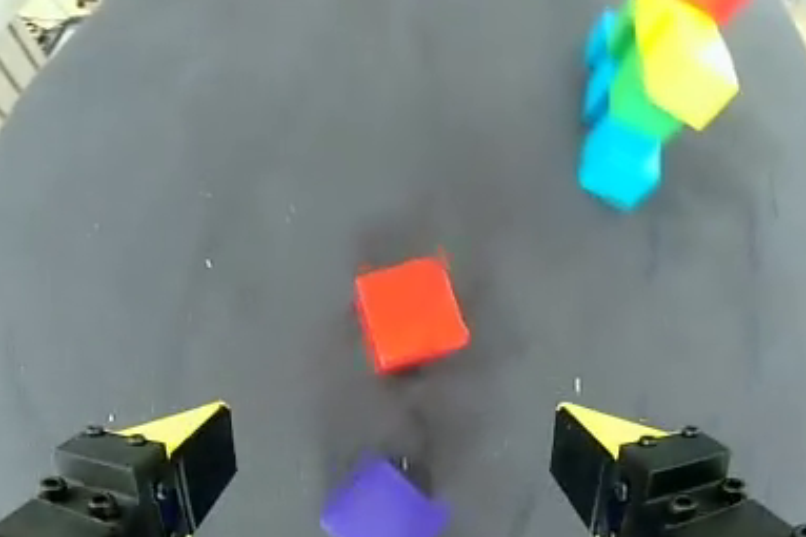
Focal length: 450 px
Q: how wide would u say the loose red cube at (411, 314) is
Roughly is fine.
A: The breadth of the loose red cube at (411, 314) is about 32 millimeters.
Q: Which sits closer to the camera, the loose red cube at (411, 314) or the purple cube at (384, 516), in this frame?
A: Measured from the camera, the closer of the loose red cube at (411, 314) and the purple cube at (384, 516) is the purple cube.
